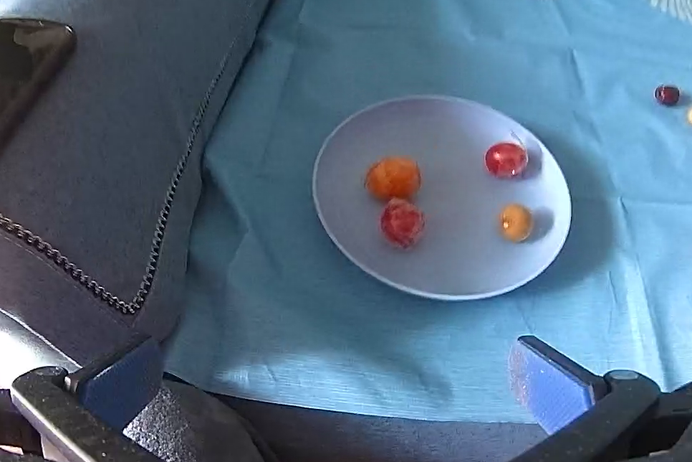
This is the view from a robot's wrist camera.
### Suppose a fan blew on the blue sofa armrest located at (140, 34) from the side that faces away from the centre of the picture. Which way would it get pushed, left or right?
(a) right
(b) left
a

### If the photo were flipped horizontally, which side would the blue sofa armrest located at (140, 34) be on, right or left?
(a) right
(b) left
a

